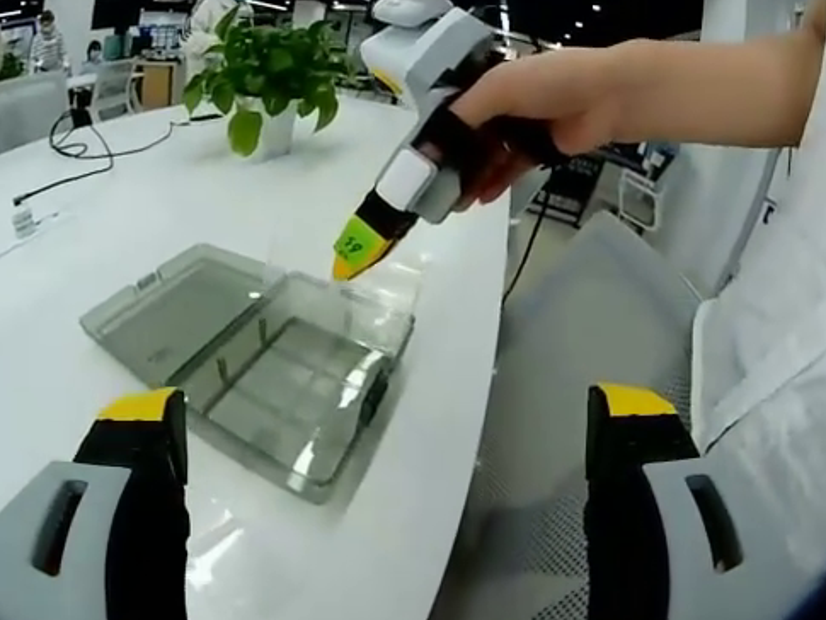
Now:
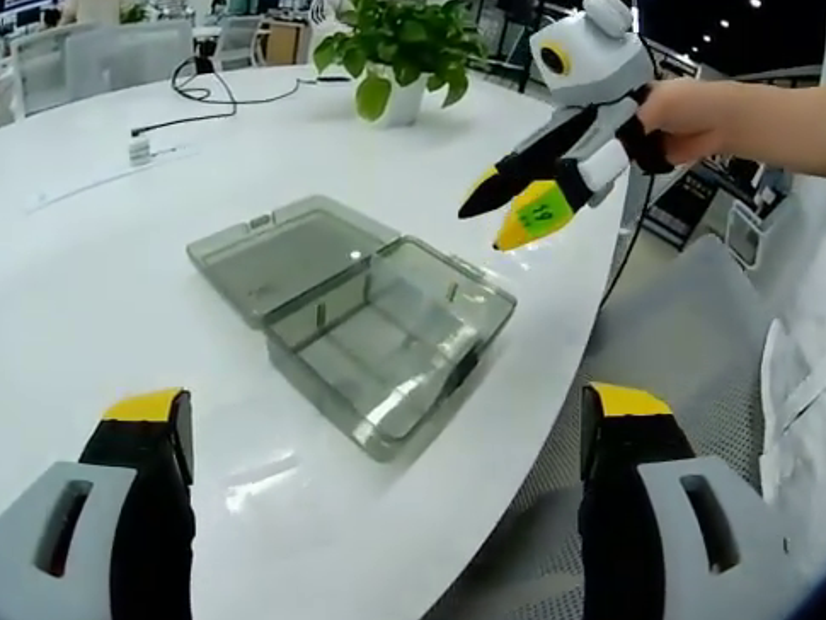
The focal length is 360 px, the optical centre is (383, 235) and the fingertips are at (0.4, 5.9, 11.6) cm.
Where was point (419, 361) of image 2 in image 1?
[331, 397]
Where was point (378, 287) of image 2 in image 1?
[274, 329]
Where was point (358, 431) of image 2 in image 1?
[290, 480]
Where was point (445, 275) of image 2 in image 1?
[337, 304]
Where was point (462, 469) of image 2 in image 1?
[401, 495]
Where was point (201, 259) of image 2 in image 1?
[96, 331]
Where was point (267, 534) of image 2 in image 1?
[233, 599]
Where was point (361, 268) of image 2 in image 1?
[253, 312]
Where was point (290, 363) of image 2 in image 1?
[203, 425]
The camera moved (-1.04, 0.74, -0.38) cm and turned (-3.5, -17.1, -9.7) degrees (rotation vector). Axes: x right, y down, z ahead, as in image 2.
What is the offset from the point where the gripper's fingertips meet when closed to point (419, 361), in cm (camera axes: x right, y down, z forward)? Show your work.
Same point in image 1: (331, 397)
Lens distortion: small
Corrected for the turn = (331, 397) rotated by (3.5, 17.1, 9.7) degrees = (415, 368)
Disparity in y = 368 - 361 = 7 px, too small to triangulate
Estimated depth: about 26.6 cm
Right of the camera: about 2.8 cm
Down from the camera: about 9.8 cm
Offset = (right, down, depth) - fingertips = (2.8, 9.8, 26.6) - (0.4, 5.9, 11.6) = (2.4, 3.9, 15.0) cm
Between the fingers? no
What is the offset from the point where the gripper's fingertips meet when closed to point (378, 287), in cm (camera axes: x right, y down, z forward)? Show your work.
Same point in image 1: (274, 329)
Lens distortion: small
Corrected for the turn = (274, 329) rotated by (3.5, 17.1, 9.7) degrees = (373, 292)
Disparity in x = 373 - 378 = -5 px, too small to triangulate
Estimated depth: about 31.8 cm
Right of the camera = (x - centre x) * depth / focal length = (378 - 383) * 31.8 / 360 = -0.4 cm
Down from the camera = (y - centre y) * depth / focal length = (287 - 235) * 31.8 / 360 = 4.6 cm
Offset = (right, down, depth) - fingertips = (-0.4, 4.6, 31.8) - (0.4, 5.9, 11.6) = (-0.8, -1.3, 20.2) cm
Between the fingers? no
